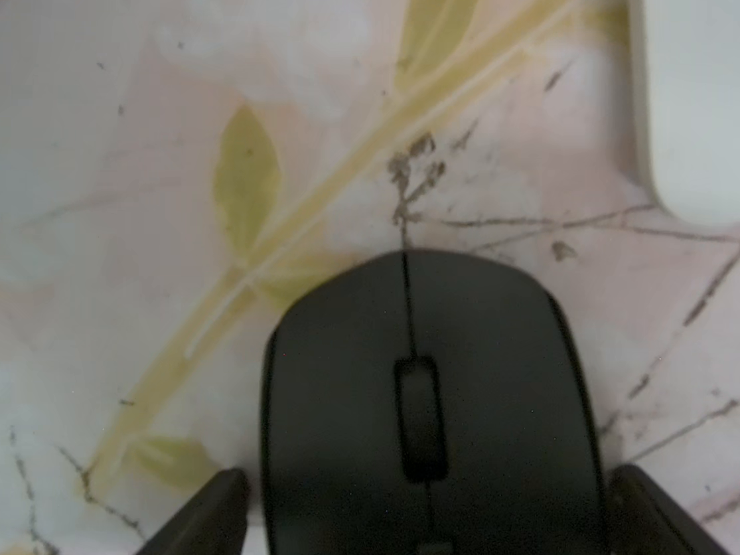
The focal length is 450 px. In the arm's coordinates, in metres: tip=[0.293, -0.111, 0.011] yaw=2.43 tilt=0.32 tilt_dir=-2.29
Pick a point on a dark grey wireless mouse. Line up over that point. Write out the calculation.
Dark grey wireless mouse: pixel (433, 437)
Going straight down, the gripper lands at: (428, 491)
Gap right in the picture ≈ 0.001 m
Gap up in the picture ≈ 0.019 m
Picture right, in the arm's axes = (cos(yaw), sin(yaw)) = (cos(2.43), sin(2.43)) = (-0.757, 0.653)
Picture up, in the arm's axes = (-sin(yaw), cos(yaw)) = (-0.653, -0.757)
Move = gap right · picture right + gap up · picture up = 0.001 · (-0.757, 0.653) + 0.019 · (-0.653, -0.757) = (-0.013, -0.014) m
Goal = tip + move = (0.293, -0.111) + (-0.013, -0.014) = (0.280, -0.125) m
Distance to move = √((-0.013)² + (-0.014)²) = 0.019 m
Lined up already (within 0.02 m)? 0.019 < 0.02, so yes
